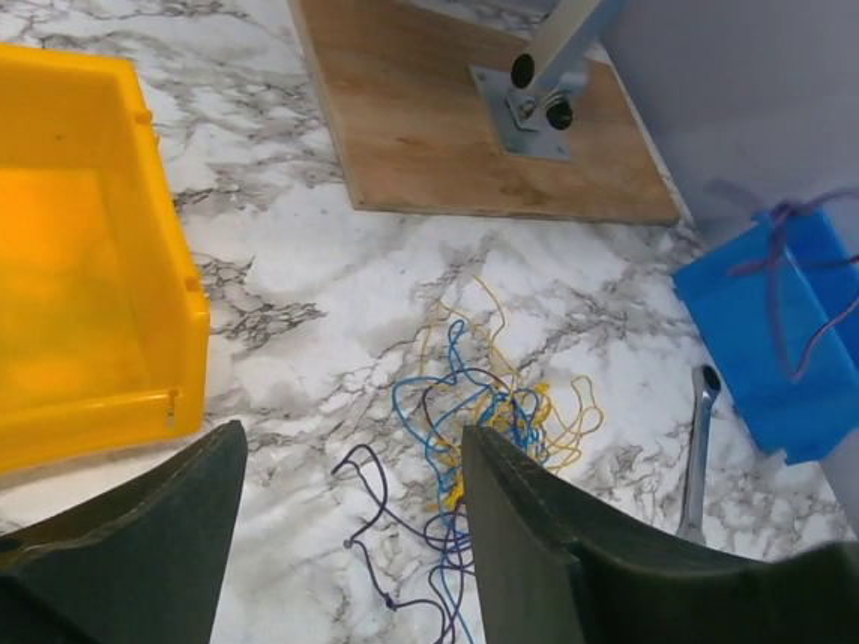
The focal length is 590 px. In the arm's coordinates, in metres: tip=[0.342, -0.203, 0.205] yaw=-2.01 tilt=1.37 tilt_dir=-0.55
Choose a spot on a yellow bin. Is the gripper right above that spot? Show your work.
Yellow bin: at (33, 255)
Spot straight below the gripper: (186, 550)
Error right in the image: about -0.101 m
Error up in the image: about 0.138 m
Image right, in the arm's axes = (cos(yaw), sin(yaw)) = (cos(-2.01), sin(-2.01)) = (-0.425, -0.905)
Image up, in the arm's axes = (-sin(yaw), cos(yaw)) = (0.905, -0.425)
Move = error right * image right + error up * image up = -0.101 * (-0.425, -0.905) + 0.138 * (0.905, -0.425) = (0.168, 0.033) m
Target = tip + move = (0.342, -0.203) + (0.168, 0.033) = (0.510, -0.170) m
Length of the move = sqrt(0.168^2 + 0.033^2) = 0.171 m
Lined up (within 0.02 m)? 0.171 >= 0.02, so no
